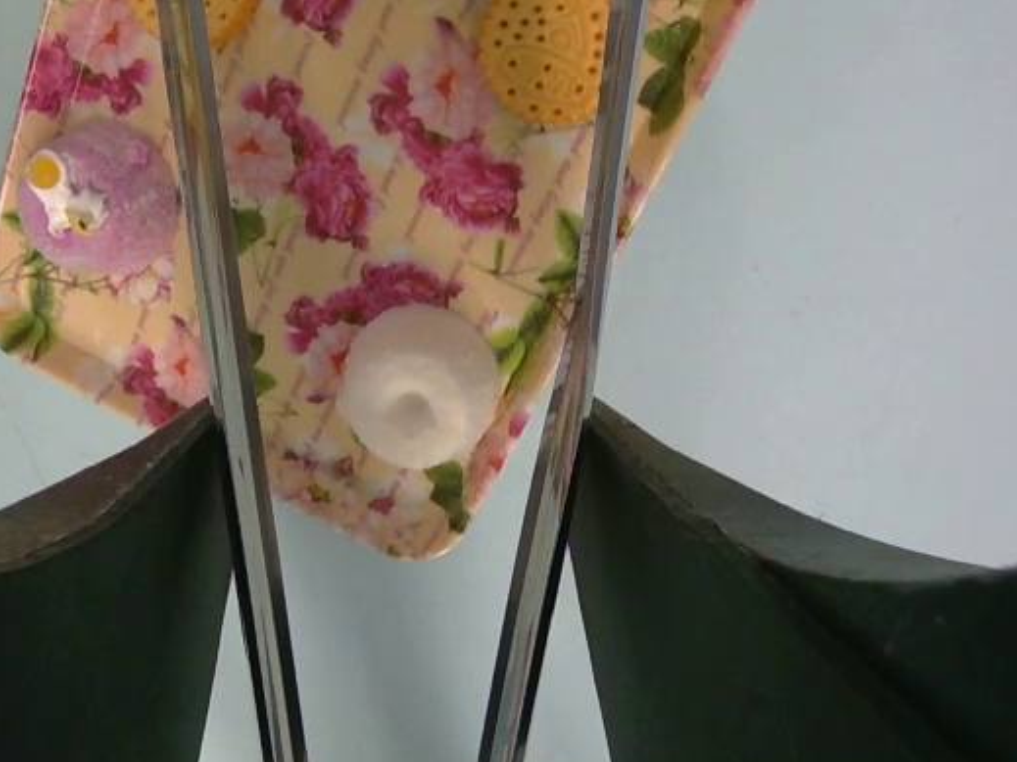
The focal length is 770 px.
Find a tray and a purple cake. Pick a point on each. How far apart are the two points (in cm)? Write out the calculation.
Tray: at (351, 232), depth ≈ 27.2 cm
Purple cake: at (98, 202), depth ≈ 25.3 cm
Gap across the image ≈ 8.3 cm
Depth gap = 27.2 − 25.3 = 1.9 cm
Straight-line distance = √(gap across the image² + depth gap²) = √(8.3² + 1.9²) = 8.5 cm
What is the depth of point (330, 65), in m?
0.26
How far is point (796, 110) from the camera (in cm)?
23.5
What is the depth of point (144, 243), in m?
0.28
